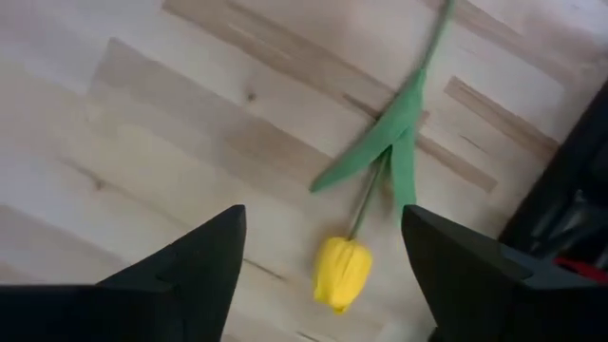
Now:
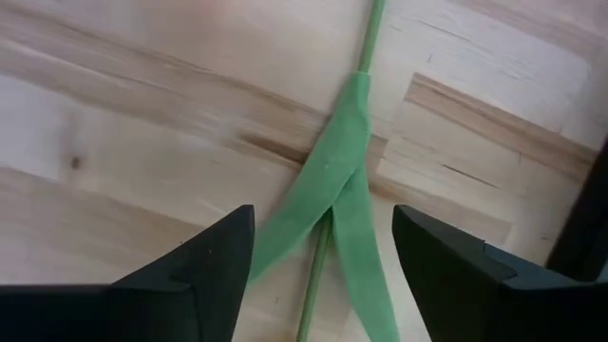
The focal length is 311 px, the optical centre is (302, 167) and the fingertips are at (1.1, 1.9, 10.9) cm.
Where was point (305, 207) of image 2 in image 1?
[375, 143]
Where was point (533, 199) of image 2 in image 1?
[513, 167]
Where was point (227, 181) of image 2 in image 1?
[331, 122]
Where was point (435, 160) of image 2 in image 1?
[456, 131]
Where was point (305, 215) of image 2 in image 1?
[374, 147]
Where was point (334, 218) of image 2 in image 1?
[392, 153]
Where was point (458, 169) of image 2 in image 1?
[469, 139]
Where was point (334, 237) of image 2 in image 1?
[390, 165]
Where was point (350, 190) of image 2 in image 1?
[404, 137]
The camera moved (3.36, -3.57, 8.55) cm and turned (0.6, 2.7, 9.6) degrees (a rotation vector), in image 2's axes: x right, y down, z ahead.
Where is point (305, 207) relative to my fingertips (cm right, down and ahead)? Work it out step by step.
Same point in image 1: (375, 143)
Lens distortion: small
Without the rotation = (375, 143) rotated by (-0.6, -2.7, -9.6) degrees = (355, 136)
Parallax in y = 136 − 207 = -71 px
Pixels from centre = 136 − 167 = -31 px
Depth = (focal length × move down − pixels from centre × move ahead) / parallax = (311 × (-3.57) − (-31) × 8.55) / (-71) = (-1110.27 − (-265.05)) / (-71) = -845.22 / (-71) = 11.9 cm
Right of the camera = (x − centre x) × depth / focal length = (305 − 302) × 11.9 / 311 = 0.1 cm
Down from the camera = (y − centre y) × depth / focal length = (207 − 167) × 11.9 / 311 = 1.5 cm
From the fingertips = (right, down, depth) − fingertips = (0.1, 1.5, 11.9) − (1.1, 1.9, 10.9) = (-1.0, -0.4, 1.0) cm
Is that point where the fingertips would close? maybe
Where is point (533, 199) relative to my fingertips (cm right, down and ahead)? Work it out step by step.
Same point in image 1: (513, 167)
Lens distortion: small
Without the rotation = (513, 167) rotated by (-0.6, -2.7, -9.6) degrees = (490, 137)
Parallax in y = 137 − 199 = -62 px
Pixels from centre = 137 − 167 = -30 px
Depth = (focal length × move down − pixels from centre × move ahead) / parallax = (311 × (-3.57) − (-30) × 8.55) / (-62) = (-1110.27 − (-256.5)) / (-62) = -853.77 / (-62) = 13.8 cm
Right of the camera ≈ 10.4 cm
Down from the camera ≈ 1.4 cm
From the fingertips = (right, down, depth) − fingertips = (10.4, 1.4, 13.8) − (1.1, 1.9, 10.9) = (9.3, -0.5, 2.9) cm
Is that point where the fingertips would close? no
